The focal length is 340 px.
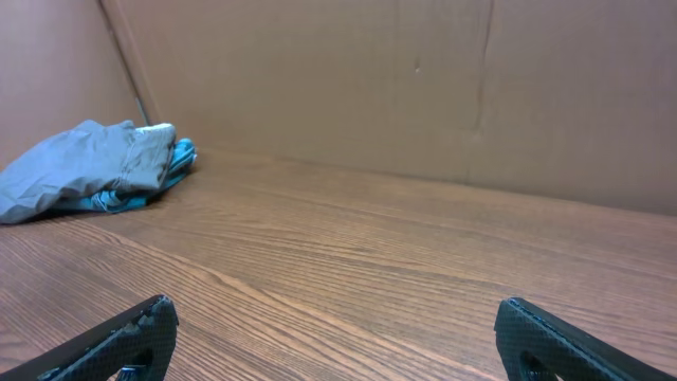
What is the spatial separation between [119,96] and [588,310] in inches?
43.80

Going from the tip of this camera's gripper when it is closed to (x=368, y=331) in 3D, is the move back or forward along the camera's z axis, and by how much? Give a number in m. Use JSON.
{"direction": "forward", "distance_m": 0.232}

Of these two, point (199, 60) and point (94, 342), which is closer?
point (94, 342)

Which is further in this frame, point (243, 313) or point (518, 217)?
point (518, 217)

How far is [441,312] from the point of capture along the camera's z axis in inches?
13.50

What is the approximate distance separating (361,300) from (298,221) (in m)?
0.192

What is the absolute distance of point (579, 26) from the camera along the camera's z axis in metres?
0.441

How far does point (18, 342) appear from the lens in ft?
1.104

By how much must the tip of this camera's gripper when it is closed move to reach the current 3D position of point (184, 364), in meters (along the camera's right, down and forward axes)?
(-0.134, 0.121, 0.208)

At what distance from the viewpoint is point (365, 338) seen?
1.051 ft

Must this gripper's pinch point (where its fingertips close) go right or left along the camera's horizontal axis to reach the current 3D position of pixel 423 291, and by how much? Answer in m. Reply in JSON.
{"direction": "right", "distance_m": 0.096}

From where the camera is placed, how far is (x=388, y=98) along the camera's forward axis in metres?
0.605

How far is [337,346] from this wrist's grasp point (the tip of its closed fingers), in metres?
0.244

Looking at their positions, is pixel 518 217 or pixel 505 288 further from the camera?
pixel 518 217

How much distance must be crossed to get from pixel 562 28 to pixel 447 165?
0.847 ft

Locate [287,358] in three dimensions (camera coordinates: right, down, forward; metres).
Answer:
(-0.043, 0.151, 0.304)

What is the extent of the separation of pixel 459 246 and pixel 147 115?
931 millimetres

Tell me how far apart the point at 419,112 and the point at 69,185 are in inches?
22.79

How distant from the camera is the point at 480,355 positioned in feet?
0.972

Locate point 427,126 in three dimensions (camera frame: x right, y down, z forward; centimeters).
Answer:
(16.1, -10.9, 59.8)

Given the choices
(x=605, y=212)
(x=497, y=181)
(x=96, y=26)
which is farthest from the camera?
(x=96, y=26)

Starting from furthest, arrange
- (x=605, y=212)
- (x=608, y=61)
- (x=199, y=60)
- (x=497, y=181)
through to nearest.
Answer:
(x=199, y=60)
(x=497, y=181)
(x=605, y=212)
(x=608, y=61)

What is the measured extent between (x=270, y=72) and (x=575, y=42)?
514 millimetres

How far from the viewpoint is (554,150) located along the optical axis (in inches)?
20.68

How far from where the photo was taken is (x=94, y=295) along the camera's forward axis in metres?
0.393

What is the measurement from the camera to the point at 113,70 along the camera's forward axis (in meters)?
0.915

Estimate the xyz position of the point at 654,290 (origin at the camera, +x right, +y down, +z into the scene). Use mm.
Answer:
(333, 106, 355)
